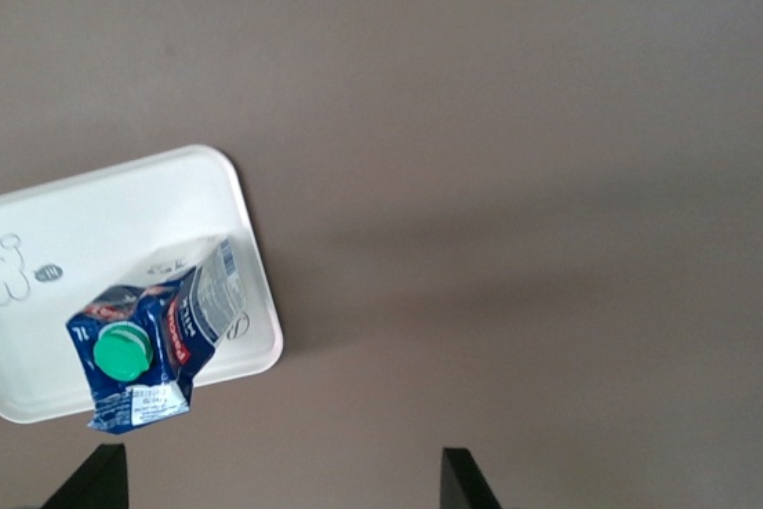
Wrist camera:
With respect to the gripper tips, the lateral displacement of the green cap is 10 centimetres left.
The camera's distance to the green cap comes out to 31 centimetres.
